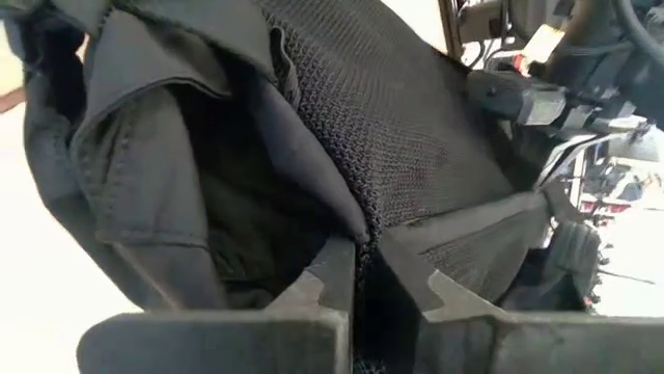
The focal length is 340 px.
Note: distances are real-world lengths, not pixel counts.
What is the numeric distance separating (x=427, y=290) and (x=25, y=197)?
0.176 m

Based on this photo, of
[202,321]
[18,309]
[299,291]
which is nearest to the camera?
[202,321]

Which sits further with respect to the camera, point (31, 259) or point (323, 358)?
point (31, 259)

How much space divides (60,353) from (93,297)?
0.028 meters

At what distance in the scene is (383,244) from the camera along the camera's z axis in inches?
3.51

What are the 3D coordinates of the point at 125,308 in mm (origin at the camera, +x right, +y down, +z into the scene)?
(-113, 66, 184)

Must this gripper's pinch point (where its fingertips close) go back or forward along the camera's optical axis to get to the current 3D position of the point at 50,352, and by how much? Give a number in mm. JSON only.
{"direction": "forward", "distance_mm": 50}

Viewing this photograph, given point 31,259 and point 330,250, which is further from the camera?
point 31,259

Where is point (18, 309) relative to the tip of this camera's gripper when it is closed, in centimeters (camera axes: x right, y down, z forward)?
(-15.0, 3.5, 3.9)

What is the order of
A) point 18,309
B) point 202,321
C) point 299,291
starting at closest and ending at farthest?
point 202,321 < point 299,291 < point 18,309

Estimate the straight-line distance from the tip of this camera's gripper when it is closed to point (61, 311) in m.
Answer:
0.155

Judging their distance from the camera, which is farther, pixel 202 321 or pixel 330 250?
pixel 330 250

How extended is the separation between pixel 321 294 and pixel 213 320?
0.032 metres

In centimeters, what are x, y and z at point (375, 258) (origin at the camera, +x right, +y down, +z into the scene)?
(1.2, 1.8, 8.7)

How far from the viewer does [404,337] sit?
6.7 cm

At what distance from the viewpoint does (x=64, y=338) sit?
6.41 inches

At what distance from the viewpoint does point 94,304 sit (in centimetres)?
17.2

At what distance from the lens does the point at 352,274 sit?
73 mm

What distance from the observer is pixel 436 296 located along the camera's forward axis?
0.208 ft

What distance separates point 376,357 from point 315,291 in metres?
0.034

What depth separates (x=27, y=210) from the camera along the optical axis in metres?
0.149

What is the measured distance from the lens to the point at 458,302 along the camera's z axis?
0.201ft

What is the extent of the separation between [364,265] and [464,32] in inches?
23.17

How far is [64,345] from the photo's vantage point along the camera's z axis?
16.3 cm

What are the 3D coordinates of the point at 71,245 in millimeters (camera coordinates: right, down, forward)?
(-126, 28, 162)
